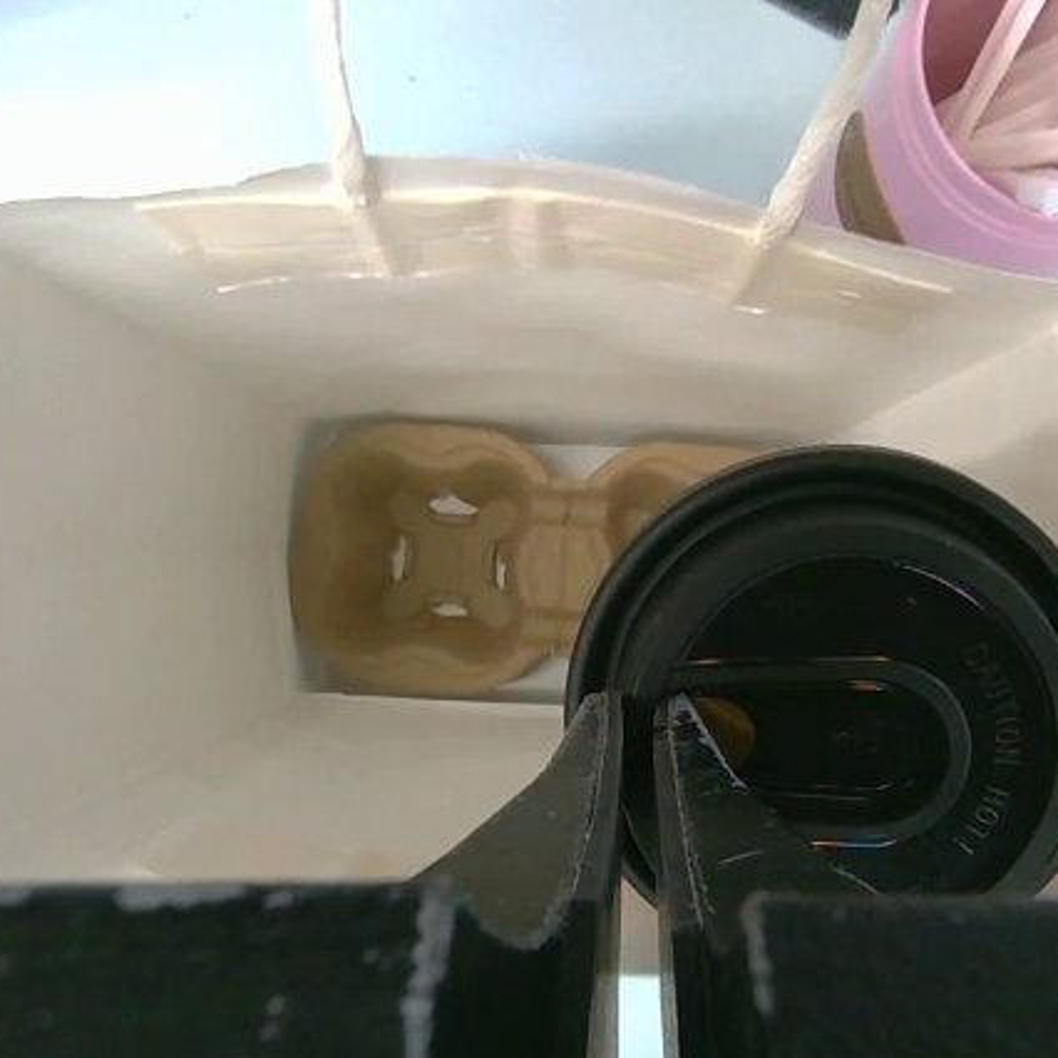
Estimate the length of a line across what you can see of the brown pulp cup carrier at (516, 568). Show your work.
Physical size ≈ 9.5 cm
Endpoints: (508, 681), (525, 448)
Size in the image = √((525 - 508)² + (681 - 448)²) = 234 px
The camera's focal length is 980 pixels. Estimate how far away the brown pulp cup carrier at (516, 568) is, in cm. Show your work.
Distance from the camera = focal length · physical size / size in the image = 980 · 9.5 / 234 = 39.8 cm
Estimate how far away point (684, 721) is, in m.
0.13
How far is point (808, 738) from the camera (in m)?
0.16
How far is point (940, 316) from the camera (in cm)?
20.7
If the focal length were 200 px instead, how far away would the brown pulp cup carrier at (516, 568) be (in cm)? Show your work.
Distance from the camera = focal length · physical size / size in the image = 200 · 9.5 / 234 = 8.1 cm
